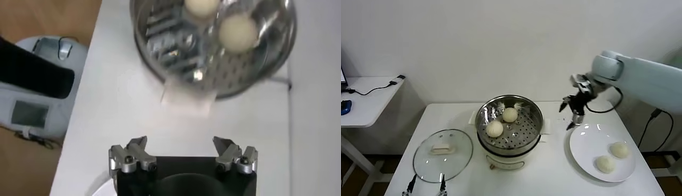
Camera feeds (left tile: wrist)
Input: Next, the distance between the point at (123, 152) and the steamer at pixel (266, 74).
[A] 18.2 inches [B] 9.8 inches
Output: [B] 9.8 inches
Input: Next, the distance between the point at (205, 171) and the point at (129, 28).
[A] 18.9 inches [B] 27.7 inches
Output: [A] 18.9 inches
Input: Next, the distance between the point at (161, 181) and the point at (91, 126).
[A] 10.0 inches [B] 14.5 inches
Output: [B] 14.5 inches
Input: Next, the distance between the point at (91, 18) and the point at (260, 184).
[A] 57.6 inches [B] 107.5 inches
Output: [A] 57.6 inches
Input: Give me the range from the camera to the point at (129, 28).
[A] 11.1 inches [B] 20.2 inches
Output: [B] 20.2 inches
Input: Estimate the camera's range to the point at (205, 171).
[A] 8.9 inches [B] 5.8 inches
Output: [B] 5.8 inches
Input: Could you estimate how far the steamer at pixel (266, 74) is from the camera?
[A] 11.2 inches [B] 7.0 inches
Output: [A] 11.2 inches
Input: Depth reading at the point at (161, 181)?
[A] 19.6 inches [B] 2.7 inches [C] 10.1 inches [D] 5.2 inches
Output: [D] 5.2 inches
